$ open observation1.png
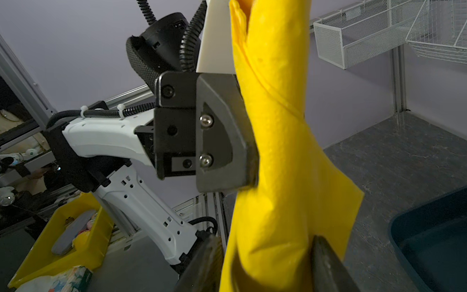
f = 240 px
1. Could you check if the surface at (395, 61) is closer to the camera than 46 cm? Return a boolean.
false
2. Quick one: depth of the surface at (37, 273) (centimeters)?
approximately 74.4 cm
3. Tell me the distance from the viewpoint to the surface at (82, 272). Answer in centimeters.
approximately 74.8 cm
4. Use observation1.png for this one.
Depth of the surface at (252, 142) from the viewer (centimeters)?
approximately 8.2 cm
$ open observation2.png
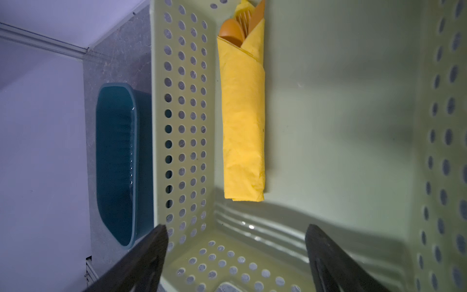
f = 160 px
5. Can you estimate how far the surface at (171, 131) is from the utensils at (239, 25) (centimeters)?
approximately 12.5 cm
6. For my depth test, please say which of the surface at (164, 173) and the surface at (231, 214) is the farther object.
the surface at (231, 214)
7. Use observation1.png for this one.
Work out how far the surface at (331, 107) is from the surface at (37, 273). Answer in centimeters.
approximately 95.1 cm
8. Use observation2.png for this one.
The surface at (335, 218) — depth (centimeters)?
approximately 14.5 cm
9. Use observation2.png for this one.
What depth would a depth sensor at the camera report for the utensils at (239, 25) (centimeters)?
approximately 16.8 cm
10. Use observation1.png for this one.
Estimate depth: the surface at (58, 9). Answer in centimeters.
approximately 57.9 cm
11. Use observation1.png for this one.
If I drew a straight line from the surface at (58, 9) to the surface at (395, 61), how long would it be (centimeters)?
approximately 98.6 cm
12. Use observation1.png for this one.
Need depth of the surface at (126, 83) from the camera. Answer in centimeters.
approximately 67.5 cm
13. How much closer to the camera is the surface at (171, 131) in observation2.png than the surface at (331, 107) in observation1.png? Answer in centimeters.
61.6 cm
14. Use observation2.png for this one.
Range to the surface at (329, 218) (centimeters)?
approximately 14.8 cm
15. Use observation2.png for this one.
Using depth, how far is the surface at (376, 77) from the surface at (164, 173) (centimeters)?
approximately 20.2 cm
